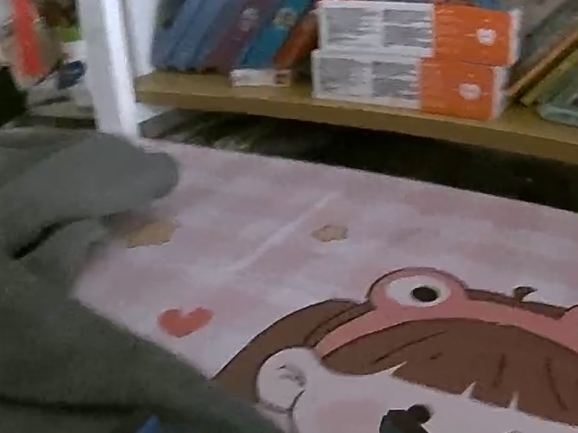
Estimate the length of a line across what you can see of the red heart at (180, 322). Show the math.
Actual size ≈ 2.4 cm
Edges: (159, 324), (210, 320)
Apparent size = √((210 − 159)² + (324 − 320)²) = 51 px
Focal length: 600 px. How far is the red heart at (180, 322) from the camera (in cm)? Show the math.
Depth = focal length × actual size ÷ apparent size = 600 × 2.4 ÷ 51 = 28.2 cm
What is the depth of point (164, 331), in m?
0.274
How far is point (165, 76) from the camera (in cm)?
58.6
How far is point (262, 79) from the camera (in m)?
0.506
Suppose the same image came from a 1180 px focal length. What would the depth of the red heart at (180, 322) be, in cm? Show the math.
Depth = focal length × actual size ÷ apparent size = 1180 × 2.4 ÷ 51 = 55.5 cm
